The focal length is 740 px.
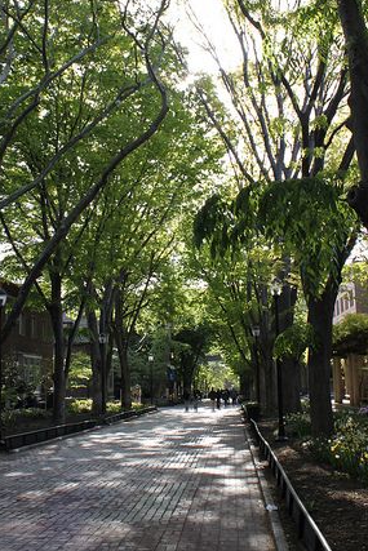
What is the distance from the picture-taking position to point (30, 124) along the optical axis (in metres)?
24.0

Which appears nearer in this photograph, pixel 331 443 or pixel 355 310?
pixel 331 443

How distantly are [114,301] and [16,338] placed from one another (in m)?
9.23

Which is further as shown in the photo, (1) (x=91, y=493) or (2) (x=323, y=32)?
(1) (x=91, y=493)

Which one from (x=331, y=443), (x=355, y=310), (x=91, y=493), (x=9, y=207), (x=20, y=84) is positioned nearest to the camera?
(x=91, y=493)

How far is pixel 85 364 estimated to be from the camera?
57.8 metres

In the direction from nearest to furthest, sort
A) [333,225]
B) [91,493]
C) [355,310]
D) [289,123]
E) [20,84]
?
[333,225] < [91,493] < [289,123] < [20,84] < [355,310]

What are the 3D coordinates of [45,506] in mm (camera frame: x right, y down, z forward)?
(-2100, 3504, 11242)

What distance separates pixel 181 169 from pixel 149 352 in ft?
146

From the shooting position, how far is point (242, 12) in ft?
53.7

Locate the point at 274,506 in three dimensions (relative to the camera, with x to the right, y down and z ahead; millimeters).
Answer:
(1314, 3373, 10997)

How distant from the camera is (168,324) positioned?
212 ft

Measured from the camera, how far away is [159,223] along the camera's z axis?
111 feet

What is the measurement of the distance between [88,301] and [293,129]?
51.5ft

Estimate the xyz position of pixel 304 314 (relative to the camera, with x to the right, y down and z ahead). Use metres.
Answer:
(5.71, 1.83, 35.48)

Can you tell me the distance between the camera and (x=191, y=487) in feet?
45.3

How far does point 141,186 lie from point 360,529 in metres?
24.3

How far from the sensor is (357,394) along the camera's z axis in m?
53.4

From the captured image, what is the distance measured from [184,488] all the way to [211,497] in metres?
1.20

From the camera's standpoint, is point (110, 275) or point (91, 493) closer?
point (91, 493)

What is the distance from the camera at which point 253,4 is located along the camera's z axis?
53.7 ft

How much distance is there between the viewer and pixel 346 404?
178 ft

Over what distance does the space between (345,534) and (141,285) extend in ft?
126
